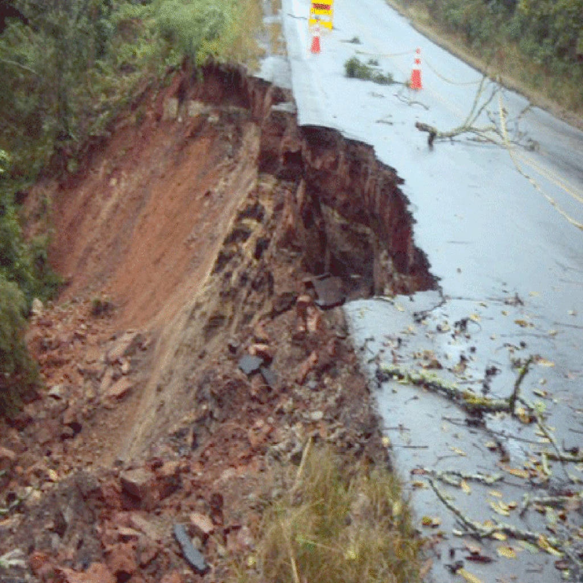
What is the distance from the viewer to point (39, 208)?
1485cm

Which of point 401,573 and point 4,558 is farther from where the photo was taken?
point 4,558

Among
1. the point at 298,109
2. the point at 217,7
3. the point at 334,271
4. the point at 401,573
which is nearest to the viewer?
the point at 401,573

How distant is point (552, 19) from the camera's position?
1964cm

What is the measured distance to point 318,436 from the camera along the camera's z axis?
5.14m

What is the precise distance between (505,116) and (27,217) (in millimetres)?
8452

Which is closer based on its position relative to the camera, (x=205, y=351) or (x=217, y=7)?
(x=205, y=351)

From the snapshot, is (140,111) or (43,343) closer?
(43,343)

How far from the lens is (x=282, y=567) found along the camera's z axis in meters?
3.86

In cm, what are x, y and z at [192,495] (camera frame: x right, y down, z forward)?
(-68, 140, 572)

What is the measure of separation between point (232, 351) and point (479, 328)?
88.1 inches

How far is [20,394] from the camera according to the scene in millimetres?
10477

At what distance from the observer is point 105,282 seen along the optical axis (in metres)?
13.0

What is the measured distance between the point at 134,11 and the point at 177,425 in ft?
38.1

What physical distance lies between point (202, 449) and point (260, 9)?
13596 millimetres

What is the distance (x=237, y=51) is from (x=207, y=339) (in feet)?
18.7

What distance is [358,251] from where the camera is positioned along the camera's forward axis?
8445mm

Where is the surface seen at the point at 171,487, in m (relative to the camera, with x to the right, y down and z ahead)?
(-0.85, 1.39, 5.96)

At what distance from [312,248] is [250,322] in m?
1.06

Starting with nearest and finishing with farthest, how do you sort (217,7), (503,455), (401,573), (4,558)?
(401,573), (503,455), (4,558), (217,7)

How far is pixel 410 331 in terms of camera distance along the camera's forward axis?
6.06 metres

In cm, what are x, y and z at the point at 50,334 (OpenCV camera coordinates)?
(-347, 62, 1205)

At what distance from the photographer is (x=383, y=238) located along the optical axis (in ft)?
26.8
